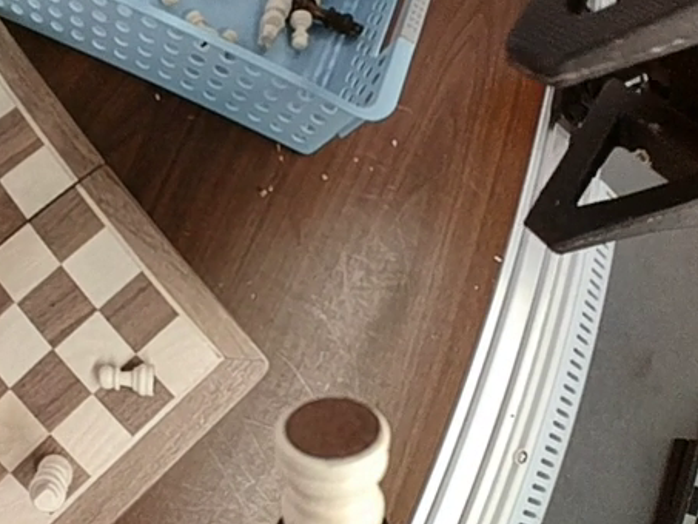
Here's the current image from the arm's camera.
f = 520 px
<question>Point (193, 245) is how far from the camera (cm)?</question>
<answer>Roughly 29.0 cm.</answer>
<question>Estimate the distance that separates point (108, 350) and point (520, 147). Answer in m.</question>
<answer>Roughly 0.359 m.</answer>
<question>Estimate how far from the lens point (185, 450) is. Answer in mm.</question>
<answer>Roughly 247 mm.</answer>
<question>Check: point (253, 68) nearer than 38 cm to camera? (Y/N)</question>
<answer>Y.</answer>
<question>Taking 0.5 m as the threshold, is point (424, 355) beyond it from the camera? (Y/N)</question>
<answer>N.</answer>
